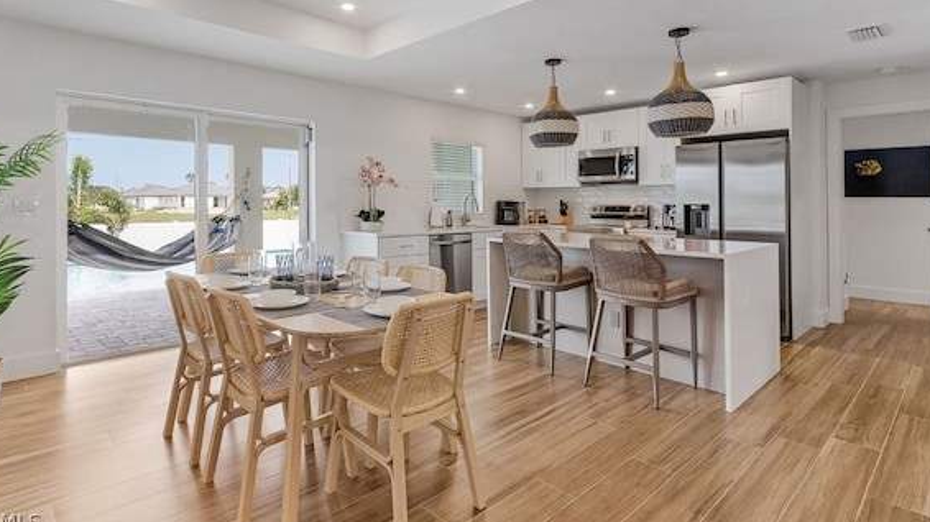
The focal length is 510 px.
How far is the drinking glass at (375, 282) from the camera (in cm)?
241.0
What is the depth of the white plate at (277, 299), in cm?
228.1
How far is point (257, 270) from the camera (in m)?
2.82
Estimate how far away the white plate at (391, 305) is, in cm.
214.0
